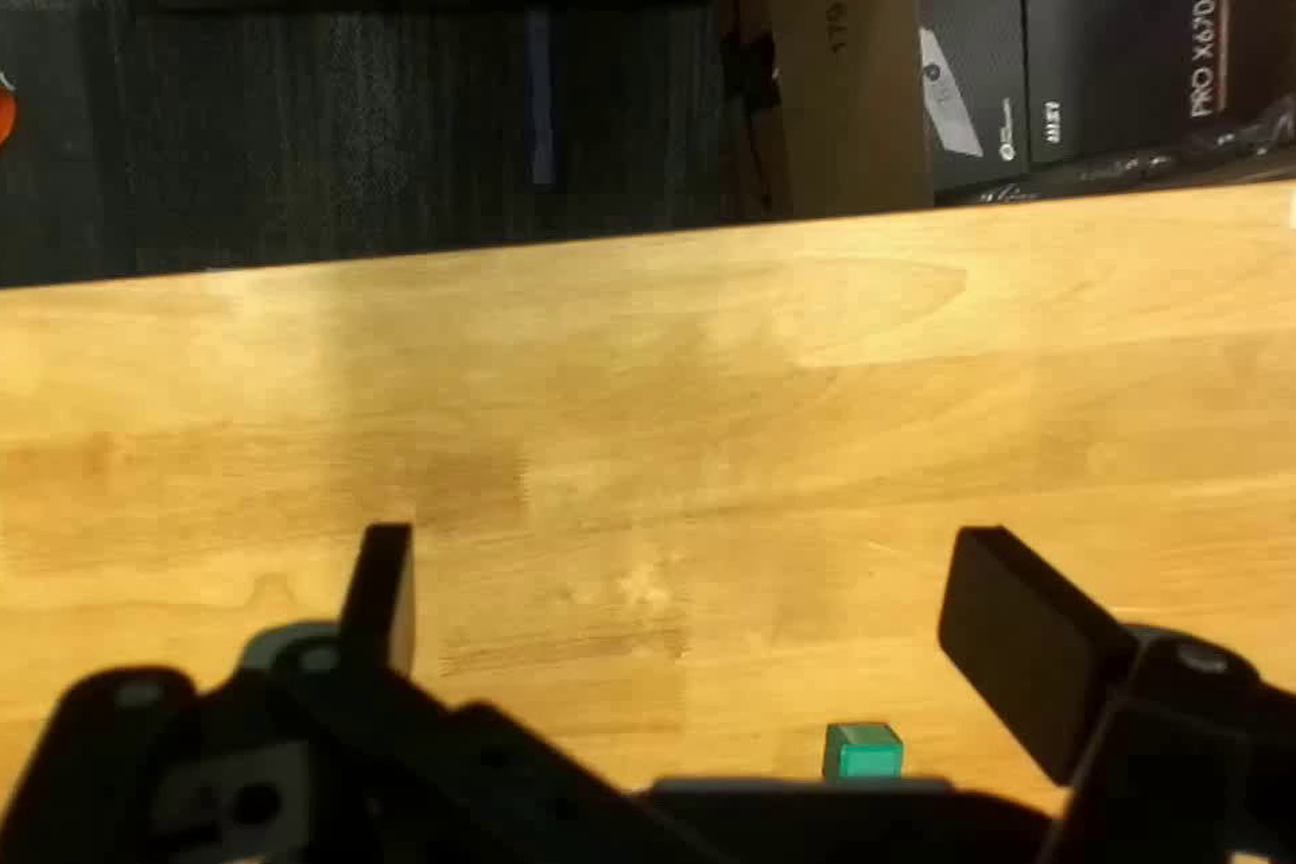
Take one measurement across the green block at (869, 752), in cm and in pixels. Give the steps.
Real size ≈ 4.3 cm
Edges: (823, 752), (904, 752)
Size in pixels = 904 - 823 = 81 px
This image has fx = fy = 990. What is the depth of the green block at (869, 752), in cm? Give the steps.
Distance = focal length × real size / size in pixels = 990 × 4.3 / 81 = 52.6 cm
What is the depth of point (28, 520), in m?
0.501
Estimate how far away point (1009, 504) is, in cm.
51.2
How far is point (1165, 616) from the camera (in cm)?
53.0
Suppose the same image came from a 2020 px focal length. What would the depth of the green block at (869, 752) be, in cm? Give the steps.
Distance = focal length × real size / size in pixels = 2020 × 4.3 / 81 = 107.2 cm
